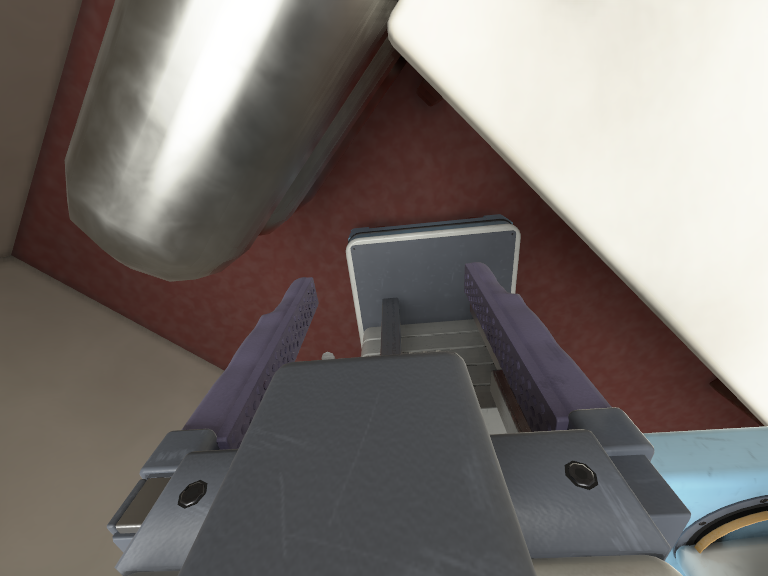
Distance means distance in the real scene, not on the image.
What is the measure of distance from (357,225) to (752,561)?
1107 millimetres

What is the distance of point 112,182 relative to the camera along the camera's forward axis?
37.5 centimetres

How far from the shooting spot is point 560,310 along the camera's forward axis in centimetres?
132.8

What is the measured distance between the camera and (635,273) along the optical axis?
47.2 centimetres

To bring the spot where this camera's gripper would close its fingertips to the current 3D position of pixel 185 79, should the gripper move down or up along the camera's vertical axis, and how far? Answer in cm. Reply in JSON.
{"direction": "up", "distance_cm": 21.7}

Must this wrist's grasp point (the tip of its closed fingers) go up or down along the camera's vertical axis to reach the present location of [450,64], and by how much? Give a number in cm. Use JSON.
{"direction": "up", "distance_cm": 25.7}

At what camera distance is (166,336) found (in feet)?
4.647

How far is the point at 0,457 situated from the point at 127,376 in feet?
1.239

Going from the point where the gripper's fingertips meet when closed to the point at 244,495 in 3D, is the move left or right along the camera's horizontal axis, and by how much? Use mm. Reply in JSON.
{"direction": "left", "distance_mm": 17}

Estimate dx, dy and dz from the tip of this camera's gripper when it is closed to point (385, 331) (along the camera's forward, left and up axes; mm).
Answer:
(714, -1, -127)

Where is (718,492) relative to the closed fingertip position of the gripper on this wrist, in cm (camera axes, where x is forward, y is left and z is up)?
(7.7, -26.4, -16.5)

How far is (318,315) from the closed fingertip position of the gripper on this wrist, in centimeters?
122.8

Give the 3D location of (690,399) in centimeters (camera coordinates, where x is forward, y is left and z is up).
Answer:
(154.8, -154.0, -56.0)

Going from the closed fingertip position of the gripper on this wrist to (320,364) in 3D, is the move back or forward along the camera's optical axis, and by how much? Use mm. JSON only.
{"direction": "back", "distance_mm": 119}

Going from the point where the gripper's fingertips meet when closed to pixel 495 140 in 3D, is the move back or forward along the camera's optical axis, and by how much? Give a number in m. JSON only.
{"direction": "forward", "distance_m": 0.230}

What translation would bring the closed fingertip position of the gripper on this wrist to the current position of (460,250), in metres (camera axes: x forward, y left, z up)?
(0.812, -0.241, 0.117)

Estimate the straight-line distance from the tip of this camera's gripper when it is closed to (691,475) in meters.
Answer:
0.297

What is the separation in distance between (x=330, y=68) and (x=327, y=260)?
0.903 m

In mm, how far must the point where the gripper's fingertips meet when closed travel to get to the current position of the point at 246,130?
314

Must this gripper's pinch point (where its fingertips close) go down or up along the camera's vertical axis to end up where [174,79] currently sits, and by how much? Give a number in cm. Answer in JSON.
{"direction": "up", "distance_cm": 21.8}
